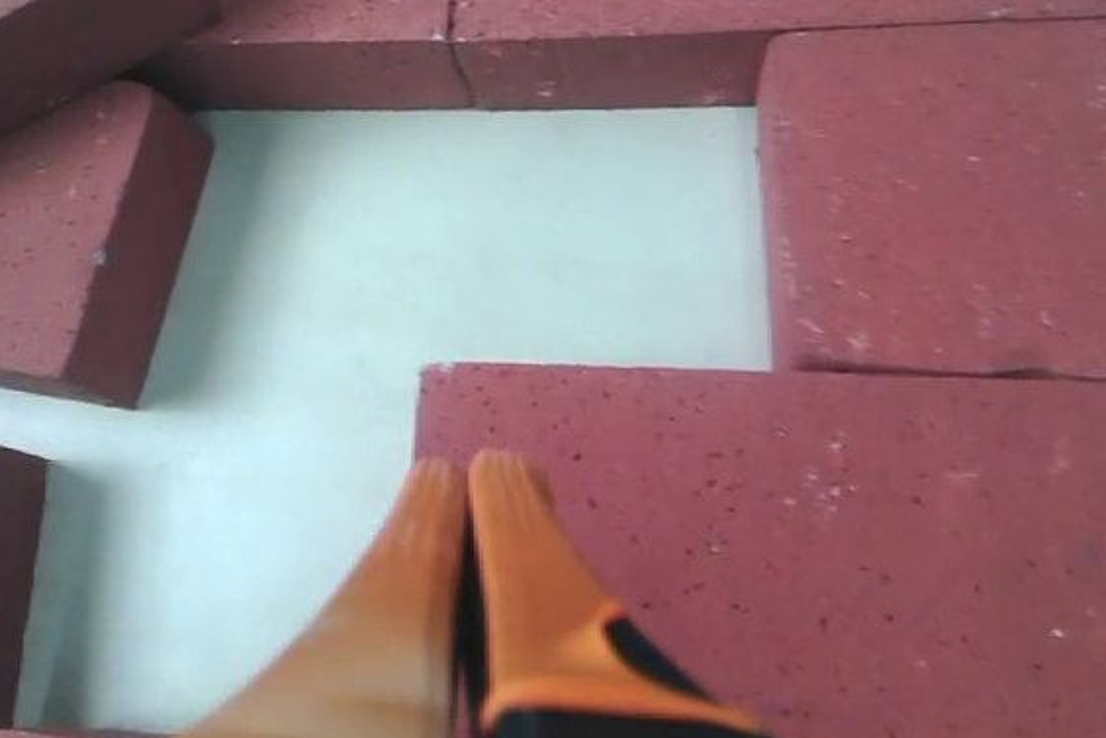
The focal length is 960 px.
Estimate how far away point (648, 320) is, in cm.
35.1
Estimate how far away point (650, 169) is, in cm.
37.2
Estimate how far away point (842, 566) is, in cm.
26.4
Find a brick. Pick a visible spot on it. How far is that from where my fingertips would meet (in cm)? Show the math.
Where the fingertips would meet: pixel (472, 528), depth ~ 12.0 cm
Brick: pixel (864, 553), depth ~ 26.4 cm
Forward = object depth - fingertip depth = 26.4 - 12.0 = 14.4 cm
Right of the fingertips ~ 10.6 cm
Down from the fingertips ~ 4.4 cm
Distance = sqrt(forward**2 + right**2 + down**2) = sqrt(14.4**2 + 10.6**2 + 4.4**2) = 18.4 cm
